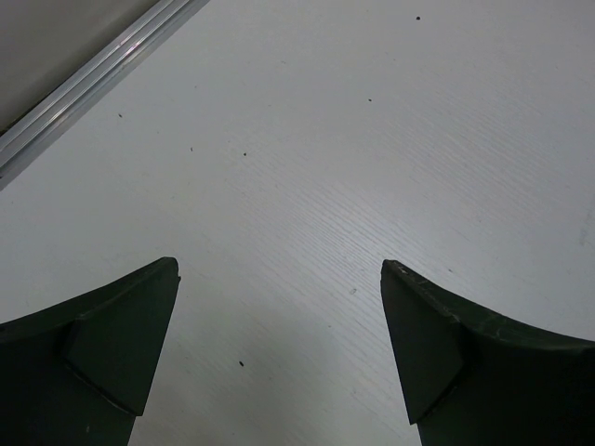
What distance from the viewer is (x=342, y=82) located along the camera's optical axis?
1.017 feet

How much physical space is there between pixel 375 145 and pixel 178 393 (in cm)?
23.5

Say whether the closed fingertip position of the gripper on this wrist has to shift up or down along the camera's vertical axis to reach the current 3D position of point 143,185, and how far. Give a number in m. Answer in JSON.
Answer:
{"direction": "up", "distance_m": 0.049}

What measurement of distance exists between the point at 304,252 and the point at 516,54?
0.867 feet

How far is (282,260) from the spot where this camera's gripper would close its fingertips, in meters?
0.120

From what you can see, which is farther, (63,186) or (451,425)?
(63,186)

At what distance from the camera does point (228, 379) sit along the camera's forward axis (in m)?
0.247

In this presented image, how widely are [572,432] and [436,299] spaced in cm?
4.7

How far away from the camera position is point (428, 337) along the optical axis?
9.8 cm

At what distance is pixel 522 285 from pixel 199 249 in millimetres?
242

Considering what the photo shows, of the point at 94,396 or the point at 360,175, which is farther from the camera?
the point at 360,175

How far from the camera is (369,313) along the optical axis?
26.1 cm

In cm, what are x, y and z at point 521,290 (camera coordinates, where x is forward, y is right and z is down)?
(26.9, 17.2, 4.8)

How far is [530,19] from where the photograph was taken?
0.334 m

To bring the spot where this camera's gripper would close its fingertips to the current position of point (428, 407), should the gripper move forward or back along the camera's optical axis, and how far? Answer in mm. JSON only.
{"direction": "back", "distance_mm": 51}

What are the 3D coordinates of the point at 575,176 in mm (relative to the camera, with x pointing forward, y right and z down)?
(295, 233, -41)

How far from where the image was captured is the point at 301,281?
266mm

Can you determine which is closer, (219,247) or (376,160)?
(219,247)

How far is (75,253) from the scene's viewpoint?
0.872 ft

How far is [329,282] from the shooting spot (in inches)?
10.47

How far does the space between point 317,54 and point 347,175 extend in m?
0.115

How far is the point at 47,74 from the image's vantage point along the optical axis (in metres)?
0.337

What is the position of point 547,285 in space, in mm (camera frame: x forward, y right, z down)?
(271, 192, 44)

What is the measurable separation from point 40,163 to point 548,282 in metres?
0.401

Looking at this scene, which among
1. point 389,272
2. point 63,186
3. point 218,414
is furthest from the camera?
point 63,186

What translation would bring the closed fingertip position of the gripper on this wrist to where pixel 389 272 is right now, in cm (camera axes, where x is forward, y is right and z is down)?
(-1.1, 4.3, 0.1)

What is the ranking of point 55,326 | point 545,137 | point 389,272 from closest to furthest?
point 55,326
point 389,272
point 545,137
